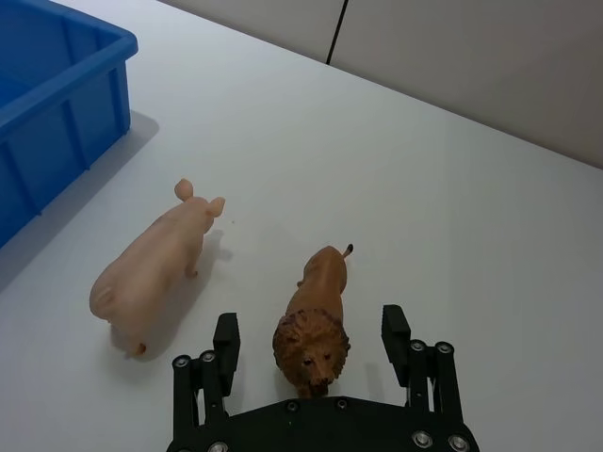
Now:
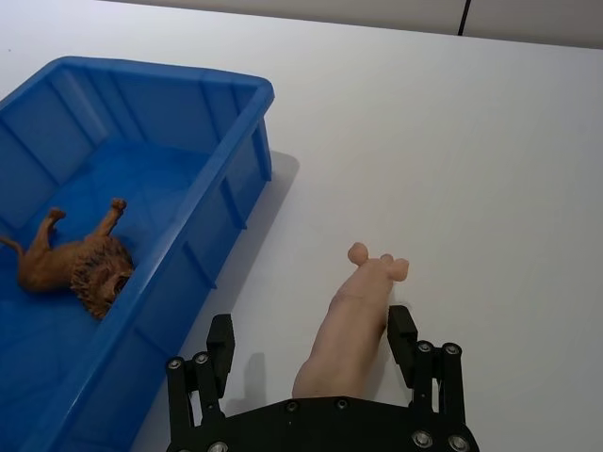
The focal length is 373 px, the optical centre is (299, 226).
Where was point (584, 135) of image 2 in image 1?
[399, 152]
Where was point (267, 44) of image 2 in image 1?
[154, 24]
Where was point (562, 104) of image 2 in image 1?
[390, 128]
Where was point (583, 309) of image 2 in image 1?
[369, 270]
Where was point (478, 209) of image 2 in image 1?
[308, 189]
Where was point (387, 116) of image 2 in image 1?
[251, 107]
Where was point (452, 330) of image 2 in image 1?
[264, 275]
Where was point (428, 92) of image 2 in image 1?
[290, 97]
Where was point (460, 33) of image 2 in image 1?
[328, 62]
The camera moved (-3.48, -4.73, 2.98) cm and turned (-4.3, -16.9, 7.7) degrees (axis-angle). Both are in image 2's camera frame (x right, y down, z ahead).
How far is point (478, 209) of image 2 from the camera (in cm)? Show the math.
Match in image 1: (308, 189)
Lens distortion: small
Corrected for the turn = (308, 189) rotated by (4.3, 16.9, -7.7) degrees = (415, 149)
Shift in x = 415 − 478 = -63 px
Pixels from centre = 415 − 299 = 116 px
Depth = (focal length × move right − pixels from centre × move ahead) ÷ shift = (373 × (-3.48) − 116 × 2.98) ÷ (-63) = (-1298.04 − 345.68) ÷ (-63) = -1643.72 ÷ (-63) = 26.1 cm
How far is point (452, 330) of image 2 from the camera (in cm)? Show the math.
Match in image 1: (264, 275)
Lens distortion: small
Corrected for the turn = (264, 275) rotated by (4.3, 16.9, -7.7) degrees = (380, 244)
Shift in y = 244 − 330 = -86 px
Pixels from centre = 244 − 226 = 18 px
Depth = (focal length × move down − pixels from centre × move ahead) ÷ shift = (373 × (-4.73) − 18 × 2.98) ÷ (-86) = (-1764.29 − 53.64) ÷ (-86) = -1817.93 ÷ (-86) = 21.1 cm
